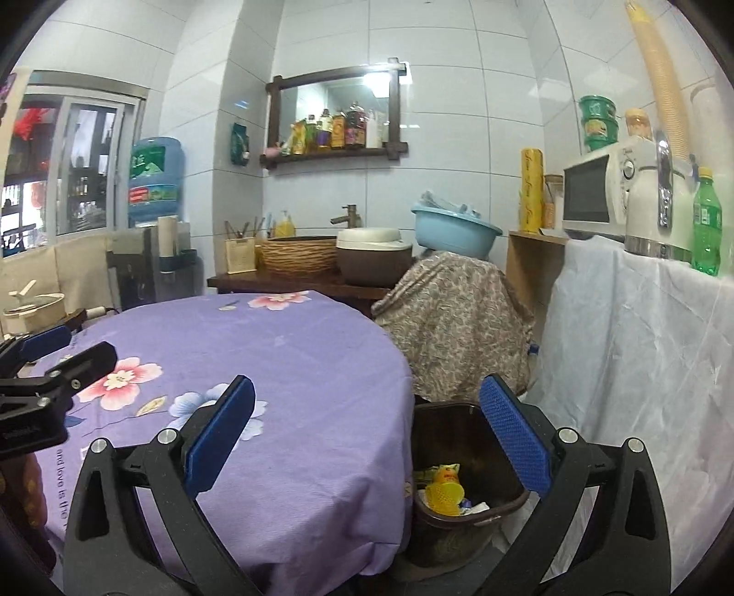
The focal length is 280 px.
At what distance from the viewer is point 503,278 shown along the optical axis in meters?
0.841

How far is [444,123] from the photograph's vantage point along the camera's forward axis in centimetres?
110.6

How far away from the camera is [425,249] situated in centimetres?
111.1

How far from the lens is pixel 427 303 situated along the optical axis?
0.863 meters

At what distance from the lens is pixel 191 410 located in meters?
0.280

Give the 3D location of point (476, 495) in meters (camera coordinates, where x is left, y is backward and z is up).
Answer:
(-0.250, -0.496, -0.455)

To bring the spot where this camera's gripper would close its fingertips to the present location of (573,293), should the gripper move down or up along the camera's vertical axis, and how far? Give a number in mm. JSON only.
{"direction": "up", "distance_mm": 45}

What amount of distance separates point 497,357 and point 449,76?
129.3 cm

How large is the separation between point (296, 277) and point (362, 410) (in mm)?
784

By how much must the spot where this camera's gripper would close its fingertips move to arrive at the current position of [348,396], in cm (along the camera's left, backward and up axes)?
(2.6, -21.0, -8.7)

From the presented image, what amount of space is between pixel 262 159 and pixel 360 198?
0.584 meters

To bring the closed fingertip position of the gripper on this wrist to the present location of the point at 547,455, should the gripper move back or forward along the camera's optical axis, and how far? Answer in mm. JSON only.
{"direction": "back", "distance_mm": 70}

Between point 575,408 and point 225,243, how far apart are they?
133.9 centimetres

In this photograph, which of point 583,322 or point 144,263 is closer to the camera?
point 583,322

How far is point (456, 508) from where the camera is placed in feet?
1.464

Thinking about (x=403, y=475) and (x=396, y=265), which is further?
(x=396, y=265)

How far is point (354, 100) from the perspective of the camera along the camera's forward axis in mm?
1176

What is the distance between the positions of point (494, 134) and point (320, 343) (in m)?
1.227

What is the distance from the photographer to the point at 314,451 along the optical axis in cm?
24.5

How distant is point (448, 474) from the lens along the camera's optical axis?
549 millimetres

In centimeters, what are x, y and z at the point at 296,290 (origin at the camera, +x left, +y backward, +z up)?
(25.1, -96.8, 2.4)

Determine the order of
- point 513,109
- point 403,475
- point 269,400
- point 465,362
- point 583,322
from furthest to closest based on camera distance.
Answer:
point 513,109
point 465,362
point 583,322
point 269,400
point 403,475

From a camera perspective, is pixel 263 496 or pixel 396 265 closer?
pixel 263 496

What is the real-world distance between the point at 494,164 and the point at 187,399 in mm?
1373

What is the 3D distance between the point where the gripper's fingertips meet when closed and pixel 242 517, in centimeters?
17.4

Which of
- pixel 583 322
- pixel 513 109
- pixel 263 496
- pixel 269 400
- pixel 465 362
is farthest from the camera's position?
pixel 513 109

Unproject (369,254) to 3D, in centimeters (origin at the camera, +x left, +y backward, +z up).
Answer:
(-0.4, -86.0, 13.1)
